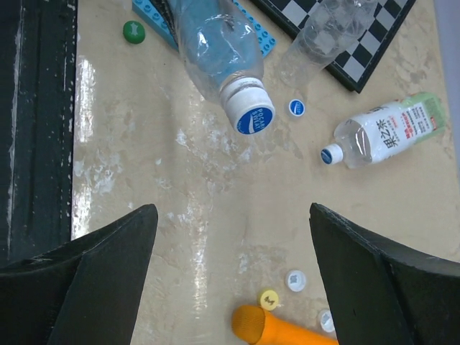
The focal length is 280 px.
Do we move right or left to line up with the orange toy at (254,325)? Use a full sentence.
To line up with the orange toy at (254,325), the gripper must shift right.

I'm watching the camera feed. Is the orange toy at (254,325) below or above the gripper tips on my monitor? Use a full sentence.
The orange toy at (254,325) appears below the gripper tips in the picture.

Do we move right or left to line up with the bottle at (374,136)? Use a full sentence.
To line up with the bottle at (374,136), the gripper must shift right.

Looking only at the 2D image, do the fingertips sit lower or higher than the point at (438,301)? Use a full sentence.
In the 2D image, the fingertips appear higher than the point at (438,301).

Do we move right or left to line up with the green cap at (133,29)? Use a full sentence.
To line up with the green cap at (133,29), the gripper must shift left.

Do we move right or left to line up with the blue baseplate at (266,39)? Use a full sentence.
To line up with the blue baseplate at (266,39), the gripper must shift right.

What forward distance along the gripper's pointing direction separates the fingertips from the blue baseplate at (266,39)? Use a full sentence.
Counting only the direction the gripper points, the blue baseplate at (266,39) is ahead of the jaw tips by 37.6 cm.

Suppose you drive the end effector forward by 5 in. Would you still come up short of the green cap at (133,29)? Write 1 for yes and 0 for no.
1

